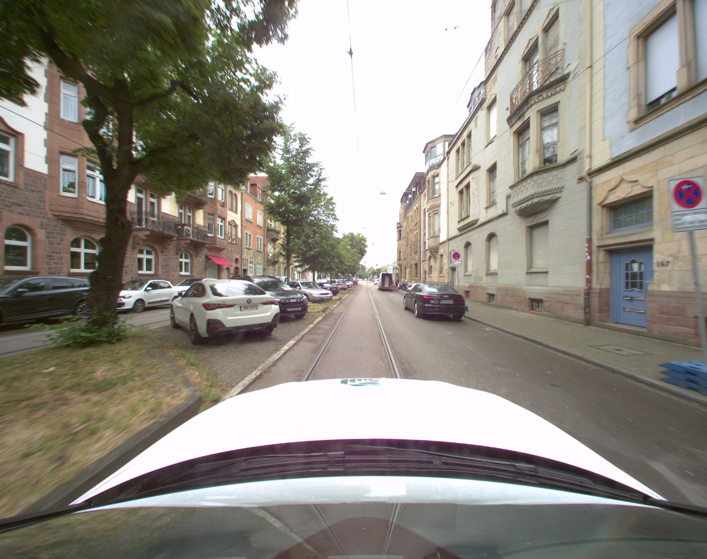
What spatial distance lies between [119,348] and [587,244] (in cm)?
1215

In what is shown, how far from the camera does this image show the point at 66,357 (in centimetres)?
445

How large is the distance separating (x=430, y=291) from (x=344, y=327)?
3.88m

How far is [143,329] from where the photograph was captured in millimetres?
7135

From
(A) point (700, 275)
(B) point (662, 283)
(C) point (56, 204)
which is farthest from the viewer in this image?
(C) point (56, 204)

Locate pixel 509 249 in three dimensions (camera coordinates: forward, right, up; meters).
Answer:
(12.66, 7.24, 1.35)

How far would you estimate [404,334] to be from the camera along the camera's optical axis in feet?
24.0

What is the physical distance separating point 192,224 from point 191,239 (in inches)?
108

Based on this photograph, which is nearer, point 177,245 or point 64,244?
point 64,244

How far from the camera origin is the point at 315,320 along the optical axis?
917 centimetres

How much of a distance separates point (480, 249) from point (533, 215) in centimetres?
505

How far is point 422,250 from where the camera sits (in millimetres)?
31830

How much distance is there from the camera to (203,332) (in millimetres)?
5709

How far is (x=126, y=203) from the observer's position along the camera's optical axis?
19.1ft

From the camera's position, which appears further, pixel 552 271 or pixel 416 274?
pixel 416 274

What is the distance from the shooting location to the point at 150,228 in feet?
56.4

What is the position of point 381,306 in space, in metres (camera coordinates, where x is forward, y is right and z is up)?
(15.01, 1.31, -1.60)

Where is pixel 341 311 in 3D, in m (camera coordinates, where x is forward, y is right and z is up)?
(12.82, -0.83, -1.59)

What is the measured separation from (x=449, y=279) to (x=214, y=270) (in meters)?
23.3

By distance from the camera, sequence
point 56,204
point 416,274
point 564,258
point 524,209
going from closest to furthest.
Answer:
point 564,258 → point 524,209 → point 56,204 → point 416,274

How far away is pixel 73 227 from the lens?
13597mm

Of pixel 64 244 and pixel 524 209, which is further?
pixel 64 244

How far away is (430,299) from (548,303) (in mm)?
4348
